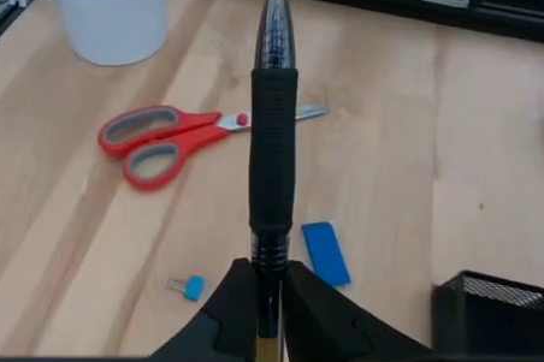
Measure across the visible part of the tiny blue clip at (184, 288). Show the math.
True size ≈ 2.1 cm
Edge pixels: (171, 288), (202, 288)
Size in the image = 202 − 171 = 31 px
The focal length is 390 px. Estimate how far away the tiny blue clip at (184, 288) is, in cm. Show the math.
Distance from the camera = focal length × true size ÷ size in the image = 390 × 2.1 ÷ 31 = 26.4 cm
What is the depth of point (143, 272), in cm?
26.4
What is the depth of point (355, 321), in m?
0.069
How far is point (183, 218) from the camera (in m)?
0.285
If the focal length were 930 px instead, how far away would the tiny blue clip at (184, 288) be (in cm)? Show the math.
Distance from the camera = focal length × true size ÷ size in the image = 930 × 2.1 ÷ 31 = 63.0 cm
